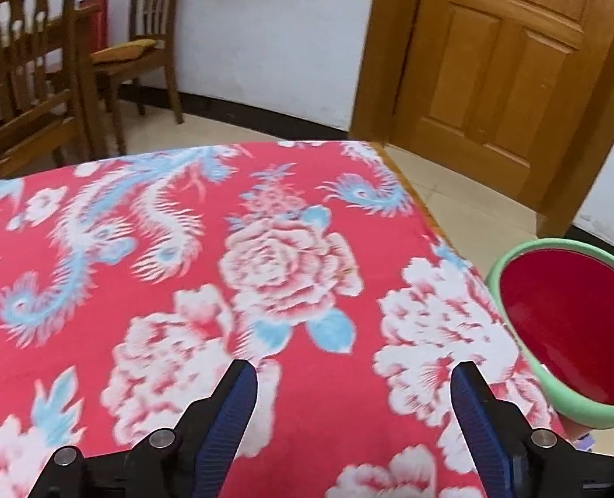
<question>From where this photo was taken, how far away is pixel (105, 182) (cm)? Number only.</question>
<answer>37.5</answer>
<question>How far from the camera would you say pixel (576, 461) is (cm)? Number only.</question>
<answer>5.5</answer>
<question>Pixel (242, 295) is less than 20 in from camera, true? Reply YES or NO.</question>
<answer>YES.</answer>
